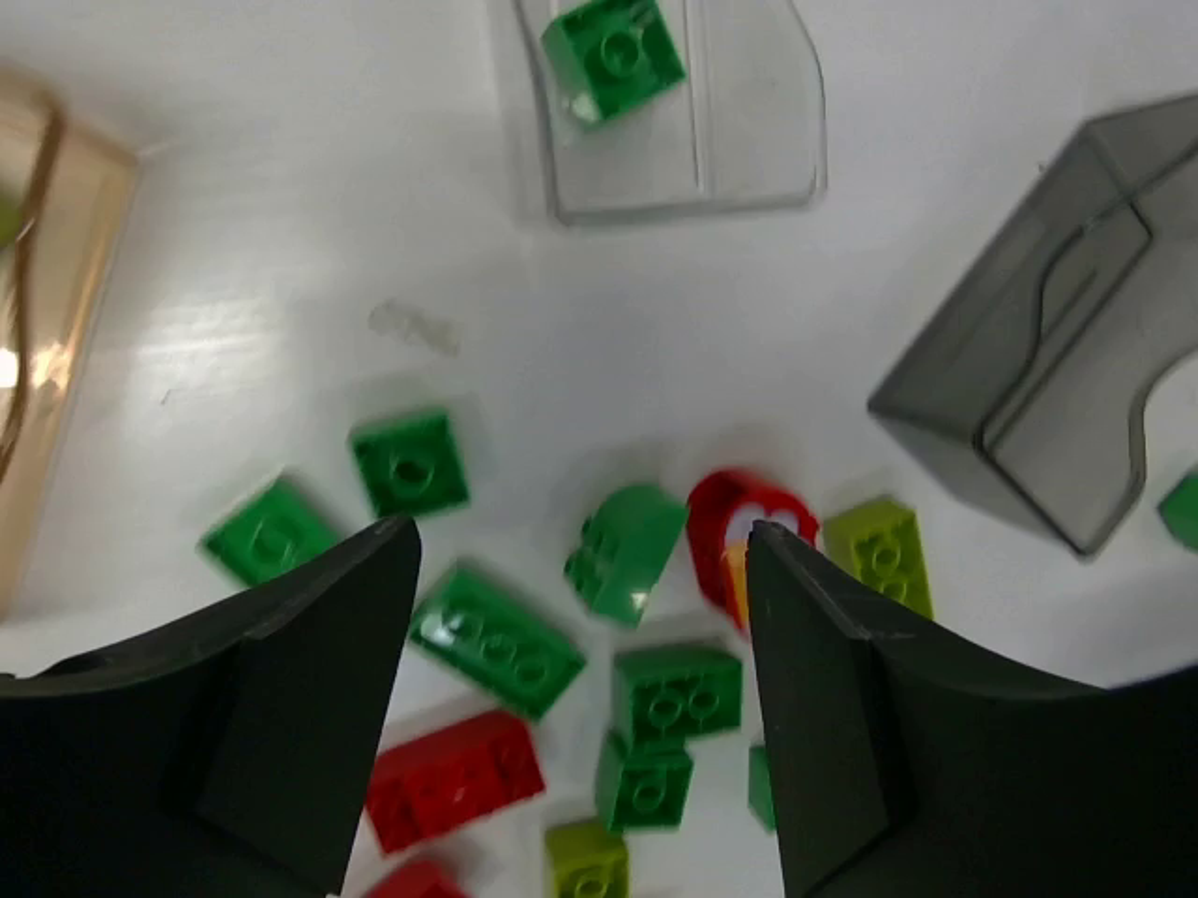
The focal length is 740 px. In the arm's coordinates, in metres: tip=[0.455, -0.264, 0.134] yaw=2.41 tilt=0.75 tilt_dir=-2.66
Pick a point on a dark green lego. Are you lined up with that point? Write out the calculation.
Dark green lego: pixel (629, 537)
Going straight down, the gripper lands at: (482, 443)
Error right in the image ≈ 0.044 m
Error up in the image ≈ -0.029 m
Image right, in the arm's axes = (cos(yaw), sin(yaw)) = (cos(2.41), sin(2.41)) = (-0.744, 0.668)
Image up, in the arm's axes = (-sin(yaw), cos(yaw)) = (-0.668, -0.744)
Move = error right × image right + error up × image up = 0.044 × (-0.744, 0.668) + (-0.029) × (-0.668, -0.744) = (-0.013, 0.051) m
New position = tip + move = (0.455, -0.264) + (-0.013, 0.051) = (0.442, -0.213) m
Length of the move = √((-0.013)² + 0.051²) = 0.053 m
Lined up (within 0.02 m)? 0.053 ≥ 0.02, so no
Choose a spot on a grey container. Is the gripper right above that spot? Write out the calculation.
Grey container: pixel (1092, 285)
Going straight down, the gripper lands at: (482, 443)
Error right in the image ≈ 0.266 m
Error up in the image ≈ 0.057 m
Image right, in the arm's axes = (cos(yaw), sin(yaw)) = (cos(2.41), sin(2.41)) = (-0.744, 0.668)
Image up, in the arm's axes = (-sin(yaw), cos(yaw)) = (-0.668, -0.744)
Move = error right × image right + error up × image up = 0.266 × (-0.744, 0.668) + 0.057 × (-0.668, -0.744) = (-0.236, 0.135) m
New position = tip + move = (0.455, -0.264) + (-0.236, 0.135) = (0.219, -0.129) m
Length of the move = √((-0.236)² + 0.135²) = 0.272 m
Lined up (within 0.02 m)? 0.272 ≥ 0.02, so no
